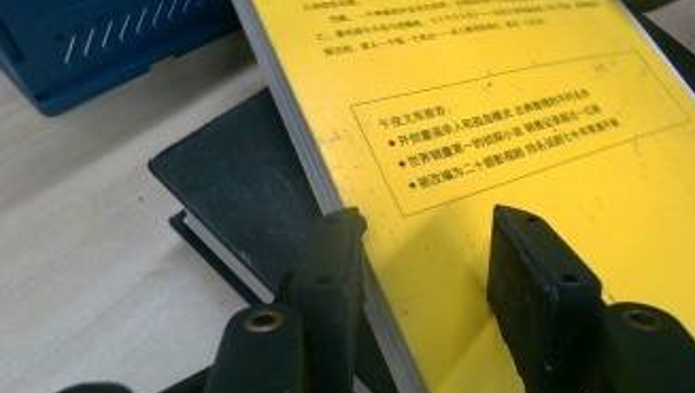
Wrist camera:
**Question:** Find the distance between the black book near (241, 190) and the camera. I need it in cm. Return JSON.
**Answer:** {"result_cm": 12.6}

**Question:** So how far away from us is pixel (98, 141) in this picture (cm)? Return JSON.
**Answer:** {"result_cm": 16.5}

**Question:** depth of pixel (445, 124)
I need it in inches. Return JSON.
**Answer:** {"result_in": 4.6}

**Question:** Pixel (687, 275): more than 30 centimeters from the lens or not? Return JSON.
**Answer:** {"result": false}

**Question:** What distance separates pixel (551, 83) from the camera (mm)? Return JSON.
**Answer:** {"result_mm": 143}

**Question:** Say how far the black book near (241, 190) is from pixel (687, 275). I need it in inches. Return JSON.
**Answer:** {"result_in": 4.8}

